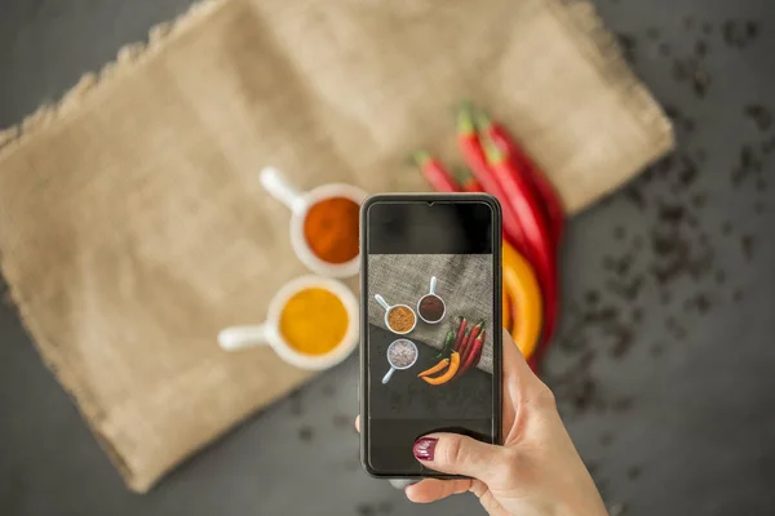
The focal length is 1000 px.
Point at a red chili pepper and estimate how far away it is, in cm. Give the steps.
Position in the image: (530, 230)
Edge pixels: (488, 139), (553, 330)
Size in the image = √((553 − 488)² + (330 − 139)²) = 202 px
True size ≈ 14.3 cm
Depth = focal length × true size / size in the image = 1000 × 14.3 / 202 = 70.8 cm
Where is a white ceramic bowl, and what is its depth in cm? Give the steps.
Position in the image: (274, 327)
Edge pixels: (218, 341), (357, 315)
Size in the image = √((357 − 218)² + (341 − 315)²) = 141 px
True size ≈ 9.9 cm
Depth = focal length × true size / size in the image = 1000 × 9.9 / 141 = 70.2 cm
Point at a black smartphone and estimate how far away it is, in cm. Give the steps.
Position in the image: (428, 325)
Edge pixels: (417, 475), (438, 194)
Size in the image = √((438 − 417)² + (475 − 194)²) = 282 px
True size ≈ 16.2 cm
Depth = focal length × true size / size in the image = 1000 × 16.2 / 282 = 57.4 cm
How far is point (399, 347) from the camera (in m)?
0.576
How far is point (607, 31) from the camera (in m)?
0.735
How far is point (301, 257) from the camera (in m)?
0.702
